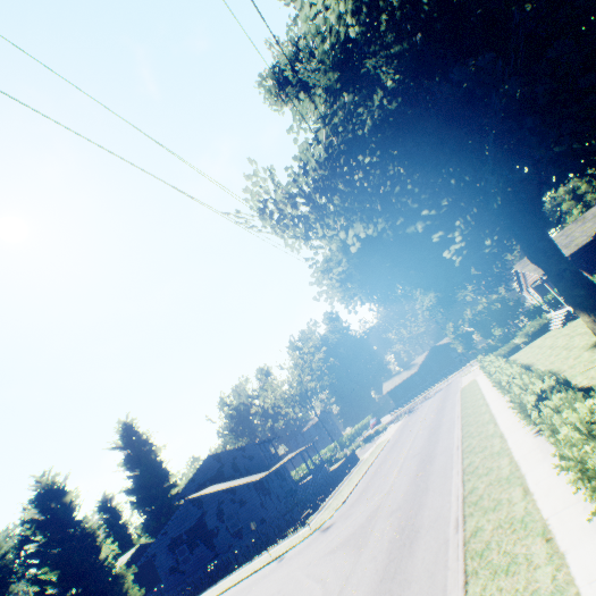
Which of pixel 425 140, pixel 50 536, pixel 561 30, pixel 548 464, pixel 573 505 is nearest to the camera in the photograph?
pixel 573 505

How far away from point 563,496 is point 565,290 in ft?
43.0

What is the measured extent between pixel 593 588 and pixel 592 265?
36.8 m

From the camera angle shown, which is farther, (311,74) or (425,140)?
(311,74)

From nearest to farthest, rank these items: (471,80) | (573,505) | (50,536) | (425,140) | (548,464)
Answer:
1. (573,505)
2. (548,464)
3. (471,80)
4. (425,140)
5. (50,536)

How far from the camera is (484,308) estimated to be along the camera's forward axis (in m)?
48.7

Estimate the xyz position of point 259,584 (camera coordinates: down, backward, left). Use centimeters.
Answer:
(1441, -1784, 190)

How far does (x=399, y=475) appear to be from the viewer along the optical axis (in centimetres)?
1953

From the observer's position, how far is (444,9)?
1123cm

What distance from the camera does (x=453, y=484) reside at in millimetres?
12662

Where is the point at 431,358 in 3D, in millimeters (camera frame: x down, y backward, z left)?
(13066, -76032, -28912)

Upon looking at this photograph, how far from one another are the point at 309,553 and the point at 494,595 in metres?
13.3

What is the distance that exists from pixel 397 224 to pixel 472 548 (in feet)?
36.6

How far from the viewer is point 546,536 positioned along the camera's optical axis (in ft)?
21.1

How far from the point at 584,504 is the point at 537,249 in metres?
14.2

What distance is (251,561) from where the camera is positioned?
2456cm

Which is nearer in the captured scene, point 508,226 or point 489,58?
point 489,58

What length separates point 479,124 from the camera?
10.9m

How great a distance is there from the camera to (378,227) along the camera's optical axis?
678 inches

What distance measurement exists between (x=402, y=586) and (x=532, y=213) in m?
12.9

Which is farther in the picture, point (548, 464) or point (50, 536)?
point (50, 536)

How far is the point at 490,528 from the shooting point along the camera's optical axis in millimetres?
7990

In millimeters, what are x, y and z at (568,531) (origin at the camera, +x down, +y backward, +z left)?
(4251, -6173, -4909)
